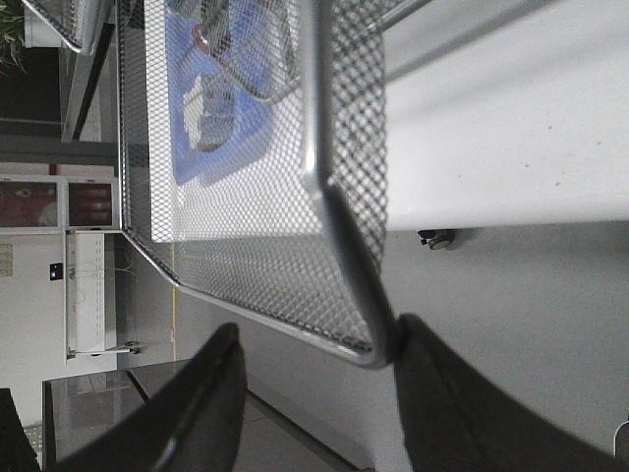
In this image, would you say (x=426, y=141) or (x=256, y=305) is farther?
(x=426, y=141)

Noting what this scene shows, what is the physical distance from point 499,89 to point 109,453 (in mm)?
216

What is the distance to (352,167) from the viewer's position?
0.151m

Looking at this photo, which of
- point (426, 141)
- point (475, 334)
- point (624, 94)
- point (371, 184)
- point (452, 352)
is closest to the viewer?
point (452, 352)

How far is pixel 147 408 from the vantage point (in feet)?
0.258

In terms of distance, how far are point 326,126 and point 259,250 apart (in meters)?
0.190

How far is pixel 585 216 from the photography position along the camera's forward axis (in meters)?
0.196

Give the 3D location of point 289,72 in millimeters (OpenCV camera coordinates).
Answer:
(-14, -95, 304)

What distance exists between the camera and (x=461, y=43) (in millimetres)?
244

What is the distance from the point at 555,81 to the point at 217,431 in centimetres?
18.8

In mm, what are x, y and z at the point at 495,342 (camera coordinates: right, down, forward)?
(441, 282, 1165)

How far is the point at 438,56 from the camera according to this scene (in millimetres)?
257

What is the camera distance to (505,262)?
1142mm

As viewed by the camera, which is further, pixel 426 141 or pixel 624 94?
pixel 426 141

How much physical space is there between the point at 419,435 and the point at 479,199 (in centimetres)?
16.3

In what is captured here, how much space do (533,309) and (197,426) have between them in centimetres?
113.4

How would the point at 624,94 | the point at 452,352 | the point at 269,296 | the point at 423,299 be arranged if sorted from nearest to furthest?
the point at 452,352 → the point at 624,94 → the point at 269,296 → the point at 423,299

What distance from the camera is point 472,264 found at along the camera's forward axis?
4.036 ft

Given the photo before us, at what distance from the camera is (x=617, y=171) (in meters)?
0.180

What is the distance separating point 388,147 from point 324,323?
0.510ft

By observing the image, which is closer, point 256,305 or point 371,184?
point 371,184

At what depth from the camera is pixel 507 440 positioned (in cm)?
6.6

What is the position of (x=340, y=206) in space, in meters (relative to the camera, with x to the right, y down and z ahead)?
(0.006, -0.004, 0.096)
